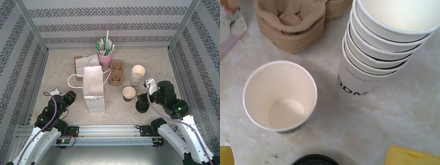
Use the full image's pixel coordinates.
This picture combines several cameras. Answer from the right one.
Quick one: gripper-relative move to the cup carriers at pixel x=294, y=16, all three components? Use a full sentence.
For the tool tip to get to the cup carriers at pixel x=294, y=16, move it 2.5 cm left, 3.6 cm up and 29.6 cm forward.

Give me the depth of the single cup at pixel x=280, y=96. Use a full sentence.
The photo places the single cup at pixel x=280, y=96 at a depth of 32.7 cm.

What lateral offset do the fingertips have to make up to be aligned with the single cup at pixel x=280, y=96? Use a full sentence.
Taken left-right from the claw, the single cup at pixel x=280, y=96 is located 4.8 cm left.

